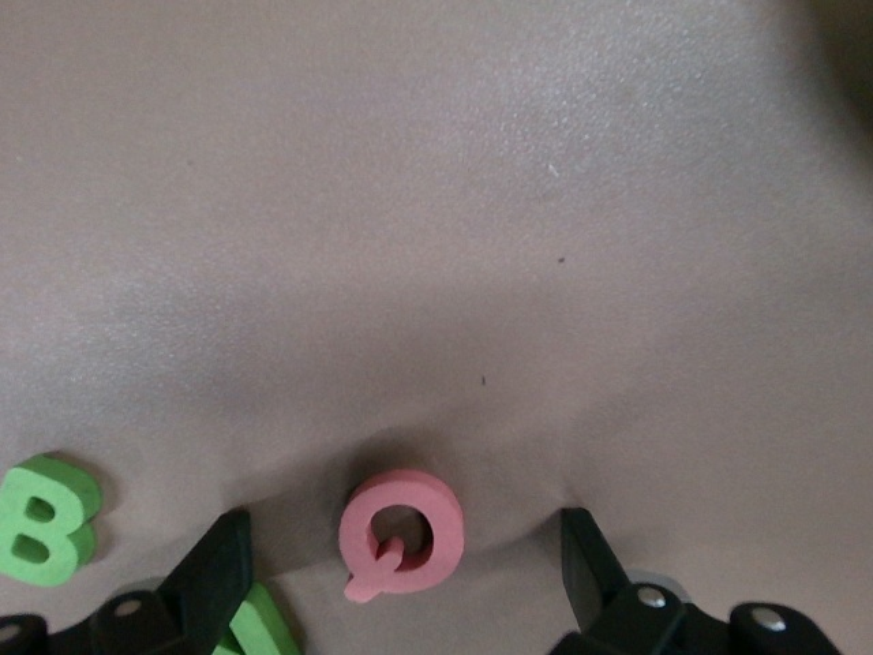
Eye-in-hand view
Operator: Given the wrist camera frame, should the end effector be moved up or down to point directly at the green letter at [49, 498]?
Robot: up
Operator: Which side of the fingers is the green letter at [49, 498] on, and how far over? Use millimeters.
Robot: left: 90 millimeters
